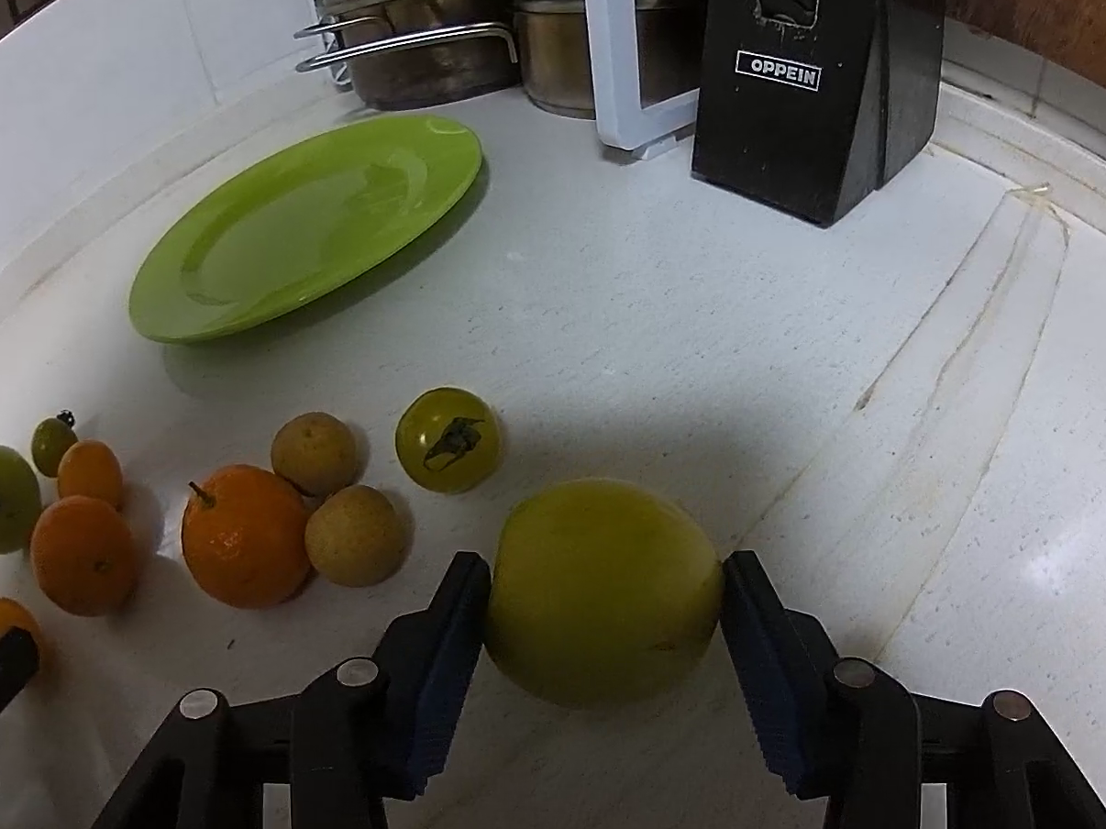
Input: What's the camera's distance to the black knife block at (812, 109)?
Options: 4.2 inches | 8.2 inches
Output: 8.2 inches
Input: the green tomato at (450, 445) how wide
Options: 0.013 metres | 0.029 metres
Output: 0.029 metres
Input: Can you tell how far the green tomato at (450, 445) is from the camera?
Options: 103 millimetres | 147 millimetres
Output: 147 millimetres
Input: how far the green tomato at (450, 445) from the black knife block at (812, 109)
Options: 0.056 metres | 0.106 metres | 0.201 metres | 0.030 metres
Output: 0.201 metres
